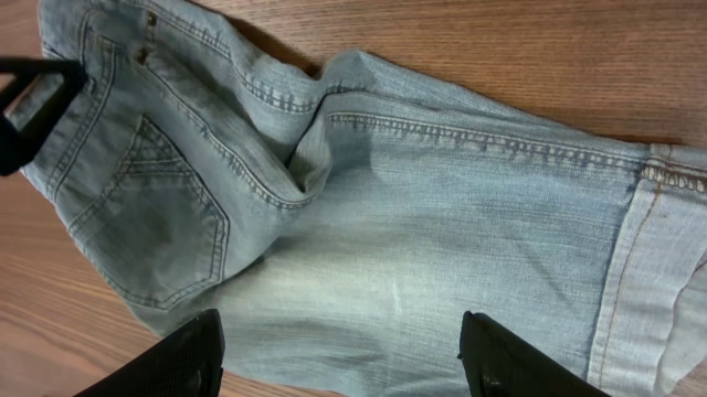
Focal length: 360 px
From the end effector fingertips to the denim it is 6.2 inches.
